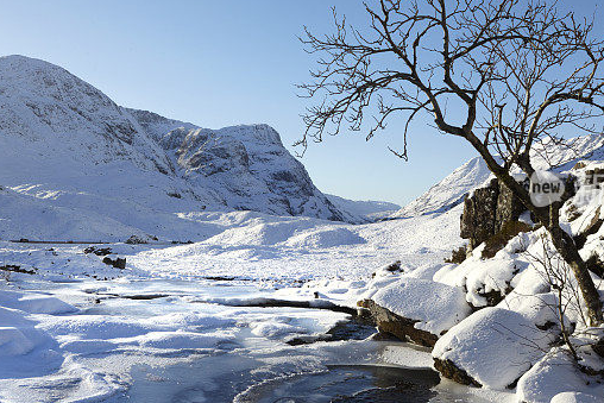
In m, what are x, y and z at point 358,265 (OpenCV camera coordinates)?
(2.94, 3.30, 24.83)

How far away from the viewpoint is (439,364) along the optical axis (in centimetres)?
794

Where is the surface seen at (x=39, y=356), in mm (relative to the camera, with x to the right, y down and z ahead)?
(-4179, 2468, 7929)

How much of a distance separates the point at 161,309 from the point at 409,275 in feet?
21.8

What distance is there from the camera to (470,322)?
781cm

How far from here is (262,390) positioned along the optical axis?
7401 millimetres

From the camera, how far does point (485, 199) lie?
44.6 feet

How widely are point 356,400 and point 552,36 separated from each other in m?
6.19

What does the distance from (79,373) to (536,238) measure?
8.40 m

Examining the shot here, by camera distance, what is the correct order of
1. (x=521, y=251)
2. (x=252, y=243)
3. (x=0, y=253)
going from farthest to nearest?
1. (x=252, y=243)
2. (x=0, y=253)
3. (x=521, y=251)

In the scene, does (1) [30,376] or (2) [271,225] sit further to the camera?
(2) [271,225]

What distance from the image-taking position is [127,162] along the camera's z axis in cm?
7454

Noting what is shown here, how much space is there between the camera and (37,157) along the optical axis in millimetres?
66850

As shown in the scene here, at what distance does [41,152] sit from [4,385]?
2807 inches

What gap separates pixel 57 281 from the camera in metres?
17.0

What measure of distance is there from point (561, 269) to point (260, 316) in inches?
299

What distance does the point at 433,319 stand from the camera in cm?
959

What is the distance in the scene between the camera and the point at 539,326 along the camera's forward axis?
7.33 meters

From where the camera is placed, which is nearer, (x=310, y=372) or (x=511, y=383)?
(x=511, y=383)

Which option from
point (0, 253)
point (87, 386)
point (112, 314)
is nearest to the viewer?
point (87, 386)

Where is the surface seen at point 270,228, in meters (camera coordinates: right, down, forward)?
(-2.72, 2.41, 42.79)

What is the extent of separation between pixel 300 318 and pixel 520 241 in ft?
19.1
